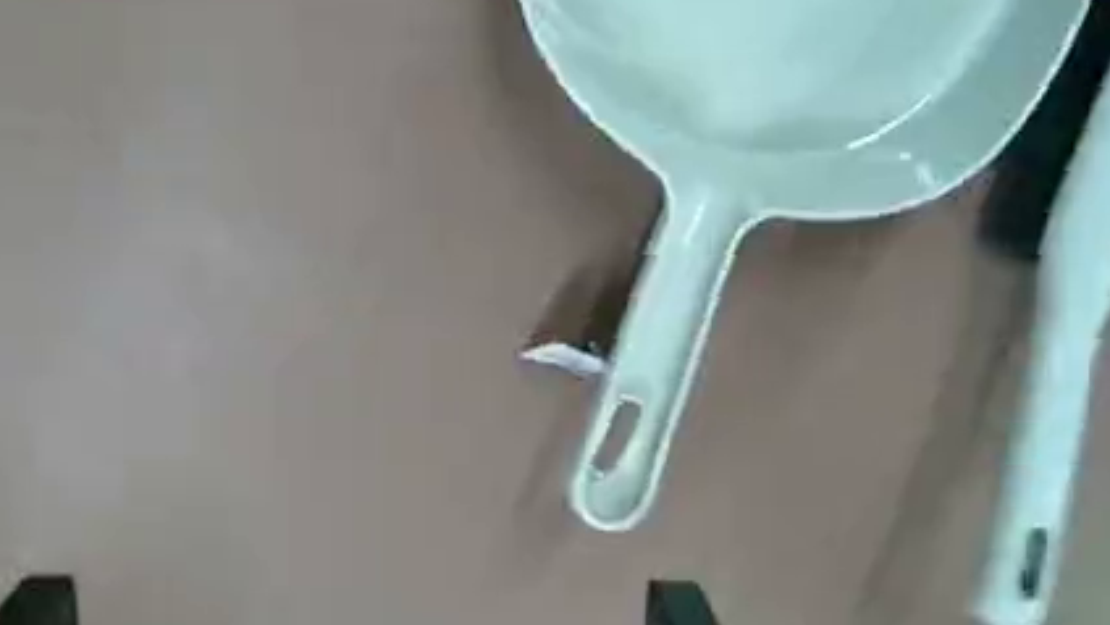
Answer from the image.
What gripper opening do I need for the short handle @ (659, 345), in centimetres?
~3.1 centimeters

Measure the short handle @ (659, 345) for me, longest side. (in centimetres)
~13.0 centimeters

